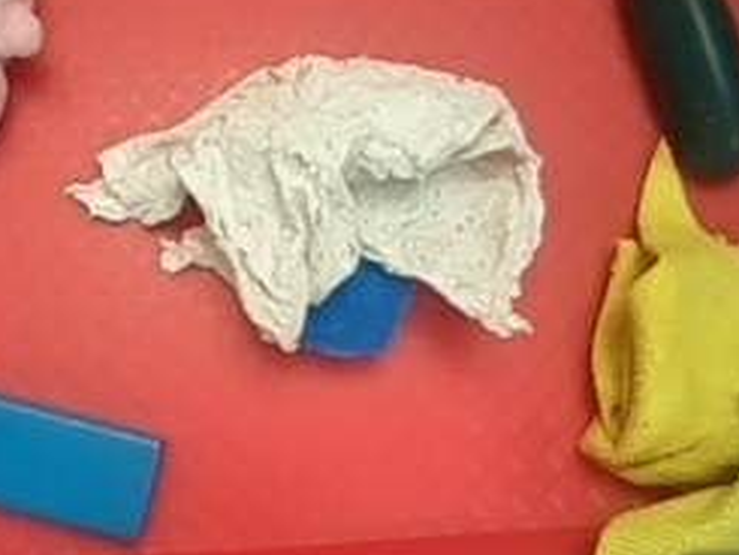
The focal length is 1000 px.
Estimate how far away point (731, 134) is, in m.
0.280
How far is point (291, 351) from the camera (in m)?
0.286
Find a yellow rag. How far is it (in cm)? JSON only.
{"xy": [713, 405], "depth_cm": 27.4}
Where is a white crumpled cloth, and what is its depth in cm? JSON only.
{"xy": [339, 179], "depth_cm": 25.1}
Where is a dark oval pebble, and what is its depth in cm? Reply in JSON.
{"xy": [692, 52], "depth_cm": 27.8}
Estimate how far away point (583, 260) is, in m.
0.291
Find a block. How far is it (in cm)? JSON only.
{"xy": [46, 456], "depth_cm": 27.3}
